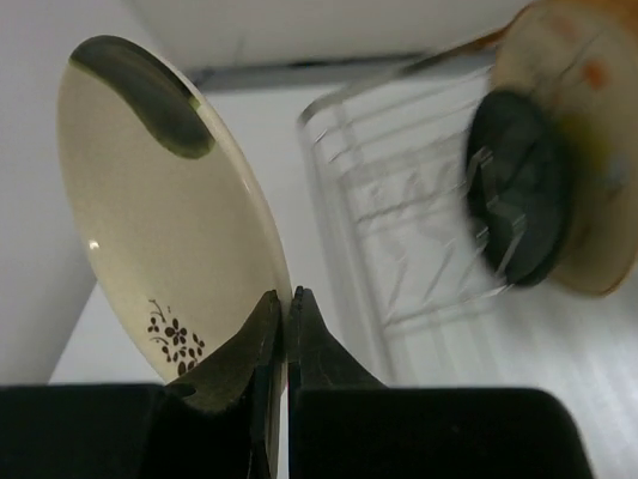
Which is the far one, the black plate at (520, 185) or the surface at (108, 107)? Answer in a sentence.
When the black plate at (520, 185) and the surface at (108, 107) are compared by camera distance, the farther is the black plate at (520, 185).
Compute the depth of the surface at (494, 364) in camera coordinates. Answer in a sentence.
Looking through the camera, the surface at (494, 364) is about 37.8 cm away.
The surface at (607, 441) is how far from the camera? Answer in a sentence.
Along the camera's viewing axis, the surface at (607, 441) is 32.9 cm out.
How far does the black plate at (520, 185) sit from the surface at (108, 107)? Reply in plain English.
Straight-line distance, the surface at (108, 107) to the black plate at (520, 185): 27.1 cm.
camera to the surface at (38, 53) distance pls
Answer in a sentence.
The surface at (38, 53) has a depth from the camera of 50.8 cm.
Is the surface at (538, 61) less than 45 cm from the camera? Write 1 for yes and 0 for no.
1
